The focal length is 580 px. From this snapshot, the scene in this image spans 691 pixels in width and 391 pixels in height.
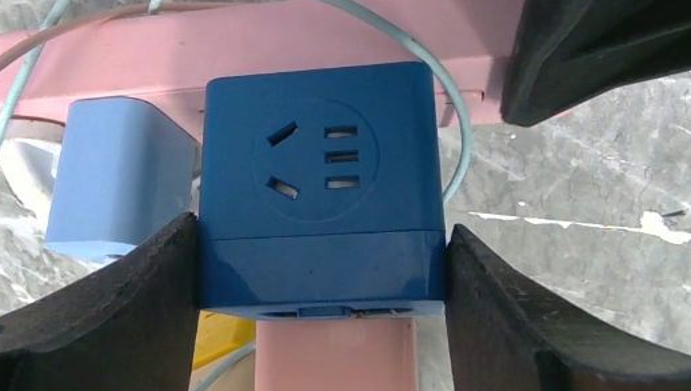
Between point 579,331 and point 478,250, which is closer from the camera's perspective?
point 579,331

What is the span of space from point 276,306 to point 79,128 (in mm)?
78

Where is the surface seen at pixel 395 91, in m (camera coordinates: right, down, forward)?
(0.012, -0.026, 0.141)

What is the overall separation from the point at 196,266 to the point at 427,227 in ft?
0.172

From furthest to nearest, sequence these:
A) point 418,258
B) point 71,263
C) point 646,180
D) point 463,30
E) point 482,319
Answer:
point 71,263, point 646,180, point 463,30, point 418,258, point 482,319

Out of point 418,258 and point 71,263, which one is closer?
point 418,258

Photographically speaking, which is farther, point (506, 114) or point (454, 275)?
point (506, 114)

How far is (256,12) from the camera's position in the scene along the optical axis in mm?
161

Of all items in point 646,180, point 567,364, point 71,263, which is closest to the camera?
point 567,364

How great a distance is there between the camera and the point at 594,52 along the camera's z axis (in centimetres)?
12.6

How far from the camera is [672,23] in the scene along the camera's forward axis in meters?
0.113

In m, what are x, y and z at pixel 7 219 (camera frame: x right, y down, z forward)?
(-0.183, 0.013, 0.313)

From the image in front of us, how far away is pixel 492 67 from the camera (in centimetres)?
15.0

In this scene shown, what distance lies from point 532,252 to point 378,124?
0.185m

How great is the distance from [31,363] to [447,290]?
90 mm

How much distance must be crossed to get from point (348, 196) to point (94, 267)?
0.236m

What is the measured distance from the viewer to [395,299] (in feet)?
0.419

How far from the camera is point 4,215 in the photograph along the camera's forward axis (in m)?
0.312

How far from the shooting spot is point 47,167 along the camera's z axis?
0.177m

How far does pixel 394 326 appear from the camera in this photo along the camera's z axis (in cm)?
13.6

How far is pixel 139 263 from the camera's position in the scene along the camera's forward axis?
11.0 centimetres

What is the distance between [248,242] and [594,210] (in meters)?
0.204

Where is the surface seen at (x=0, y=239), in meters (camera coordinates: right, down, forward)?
(-0.190, 0.024, 0.320)
